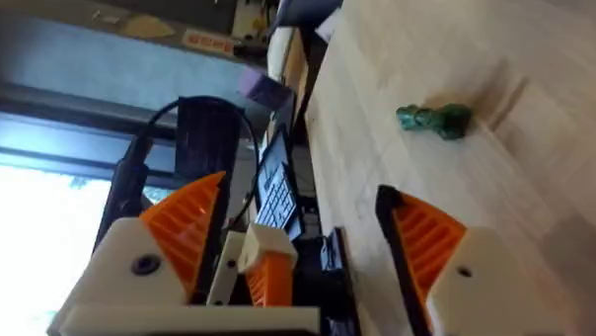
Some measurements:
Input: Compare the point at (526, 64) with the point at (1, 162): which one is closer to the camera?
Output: point at (526, 64)
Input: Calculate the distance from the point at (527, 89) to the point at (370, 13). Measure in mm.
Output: 405
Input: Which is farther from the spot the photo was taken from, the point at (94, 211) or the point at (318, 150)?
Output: point at (94, 211)
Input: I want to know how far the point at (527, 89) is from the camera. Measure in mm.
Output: 264
